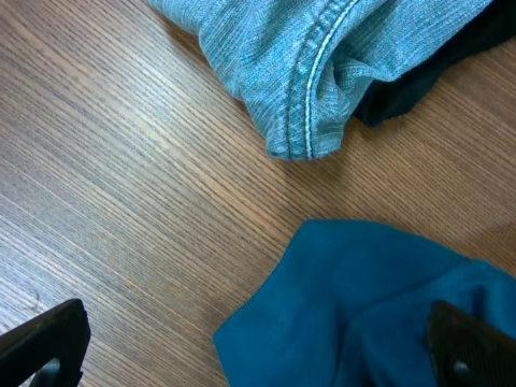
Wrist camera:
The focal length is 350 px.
Prompt: what's the forward distance to the ribbed fabric @ [298, 53] from the fingertips along the gripper's pointing direction
(Unit: millimeters) No need to be exact. Number only.
Response: 61

Prompt: what's the forward distance to the dark garment @ [509, 16] from the fingertips along the gripper's pointing direction
(Unit: millimeters) No need to be exact. Number only.
Response: 134

Prompt: My fingers vs the dark garment @ [509, 16]: how far apart, left to right? (Unit: millimeters) No need to be exact.
Response: right: 132

Prompt: For this frame, decide whether the end effector is aligned with the ribbed fabric @ [298, 53] to within 40 millimetres. Reply YES or NO.
Response: NO

Prompt: by how far is the dark garment @ [509, 16] above or below the gripper axis in the wrist cam image
(Unit: millimeters) No need to be exact.
Response: up: 76

